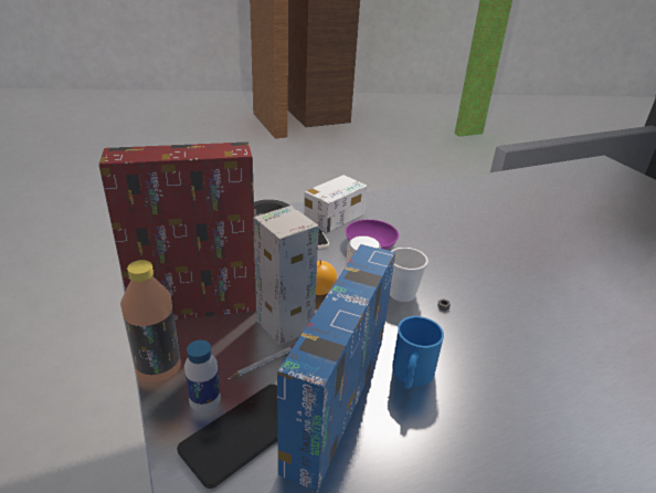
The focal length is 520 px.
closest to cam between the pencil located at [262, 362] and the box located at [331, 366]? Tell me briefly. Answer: It's the box.
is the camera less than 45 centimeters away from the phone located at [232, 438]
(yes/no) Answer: no
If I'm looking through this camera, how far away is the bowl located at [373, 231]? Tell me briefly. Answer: It's roughly 109 centimeters from the lens.
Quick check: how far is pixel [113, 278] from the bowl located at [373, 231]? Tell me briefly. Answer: I get 137 centimeters.
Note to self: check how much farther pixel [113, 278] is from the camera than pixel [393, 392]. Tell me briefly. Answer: 132 centimeters behind.
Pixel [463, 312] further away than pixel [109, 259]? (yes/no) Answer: no
